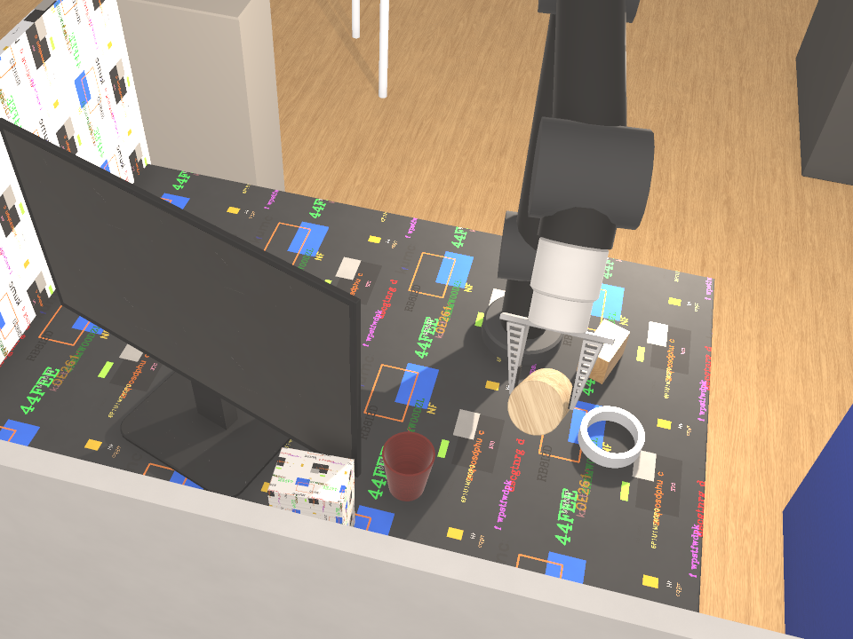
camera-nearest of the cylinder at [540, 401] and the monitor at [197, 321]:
the cylinder
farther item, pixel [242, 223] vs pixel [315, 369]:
pixel [242, 223]
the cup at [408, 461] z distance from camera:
1.31 m
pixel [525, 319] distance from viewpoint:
0.97 m
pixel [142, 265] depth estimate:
1.15 m
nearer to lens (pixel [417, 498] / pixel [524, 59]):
pixel [417, 498]
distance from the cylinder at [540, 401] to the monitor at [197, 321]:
0.47 m
